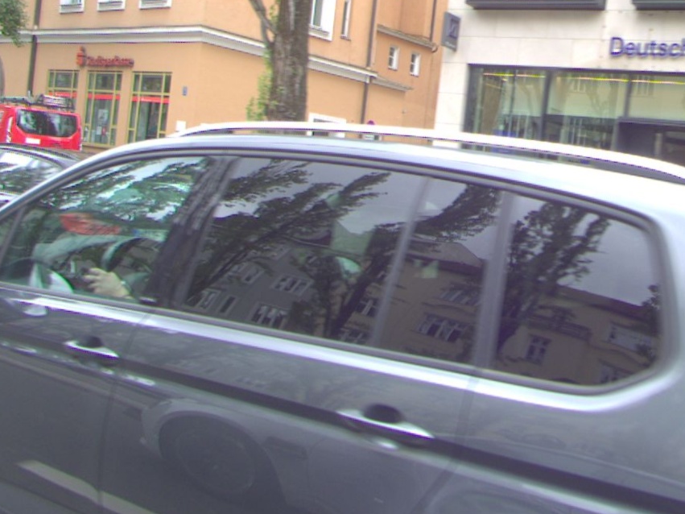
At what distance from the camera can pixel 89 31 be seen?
29.1 metres

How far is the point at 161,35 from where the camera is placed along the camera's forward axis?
86.3ft

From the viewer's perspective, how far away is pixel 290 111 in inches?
519

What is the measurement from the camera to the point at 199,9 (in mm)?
25034

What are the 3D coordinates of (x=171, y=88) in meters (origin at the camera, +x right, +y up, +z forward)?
(-5.18, 5.10, 25.96)

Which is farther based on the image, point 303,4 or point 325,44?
point 325,44

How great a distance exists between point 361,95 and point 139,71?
749cm

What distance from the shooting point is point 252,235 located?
2.24 meters

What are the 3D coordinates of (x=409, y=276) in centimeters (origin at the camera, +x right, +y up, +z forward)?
(25, -7, 298)

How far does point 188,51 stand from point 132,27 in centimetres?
291

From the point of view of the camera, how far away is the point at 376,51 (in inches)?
1330

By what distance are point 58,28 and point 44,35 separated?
29.7 inches

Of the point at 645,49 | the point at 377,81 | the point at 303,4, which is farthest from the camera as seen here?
the point at 377,81

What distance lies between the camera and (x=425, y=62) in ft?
118

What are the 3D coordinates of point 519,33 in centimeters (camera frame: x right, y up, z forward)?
(375, 459, 1639)

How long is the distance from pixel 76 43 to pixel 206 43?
7.59m

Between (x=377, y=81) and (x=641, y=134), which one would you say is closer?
(x=641, y=134)

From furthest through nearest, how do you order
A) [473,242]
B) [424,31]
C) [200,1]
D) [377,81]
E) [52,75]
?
[424,31]
[52,75]
[377,81]
[200,1]
[473,242]

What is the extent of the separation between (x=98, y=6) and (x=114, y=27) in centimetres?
132

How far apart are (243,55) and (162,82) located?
6.38 m

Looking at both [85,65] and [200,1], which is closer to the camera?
[200,1]

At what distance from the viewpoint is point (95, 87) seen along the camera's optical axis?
96.1 ft

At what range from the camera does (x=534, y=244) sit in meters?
1.77
